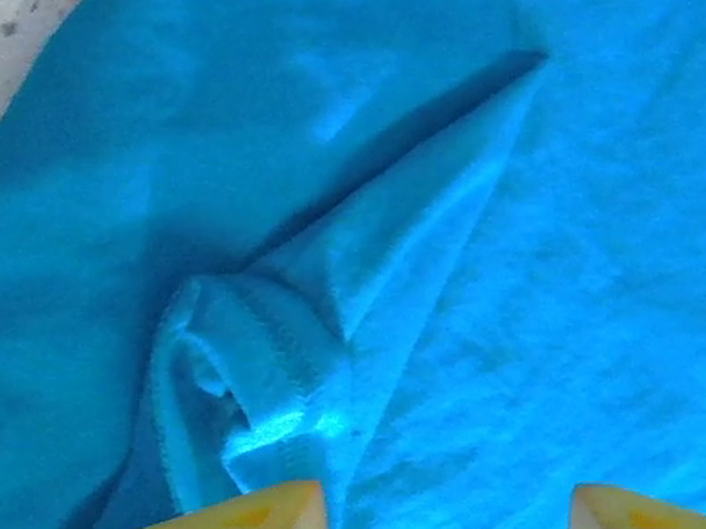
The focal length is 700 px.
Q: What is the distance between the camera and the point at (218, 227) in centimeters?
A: 16.9 cm.
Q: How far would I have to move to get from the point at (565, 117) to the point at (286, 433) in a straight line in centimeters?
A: 11.2 cm.
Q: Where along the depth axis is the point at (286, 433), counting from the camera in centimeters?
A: 17.2 cm.
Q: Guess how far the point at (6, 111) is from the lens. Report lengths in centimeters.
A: 15.6 cm.
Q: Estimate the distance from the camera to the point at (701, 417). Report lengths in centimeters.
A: 21.8 cm.
